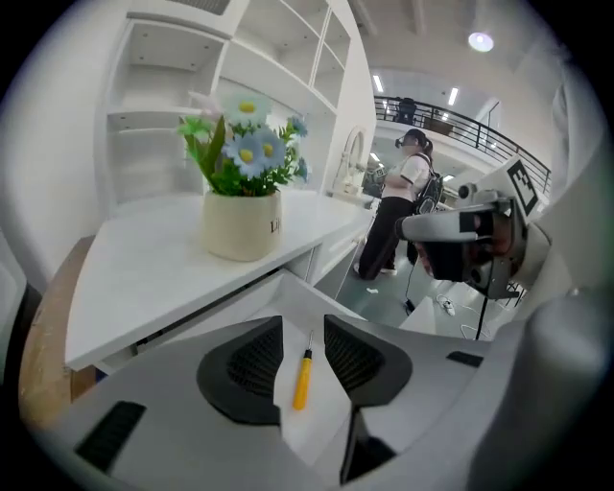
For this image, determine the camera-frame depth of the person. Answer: The person sits 1035 millimetres from the camera.
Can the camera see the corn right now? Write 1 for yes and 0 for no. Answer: 0
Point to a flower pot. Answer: x=241, y=224
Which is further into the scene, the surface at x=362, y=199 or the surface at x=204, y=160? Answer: Given the surface at x=362, y=199 and the surface at x=204, y=160, the farther one from the lens is the surface at x=362, y=199.
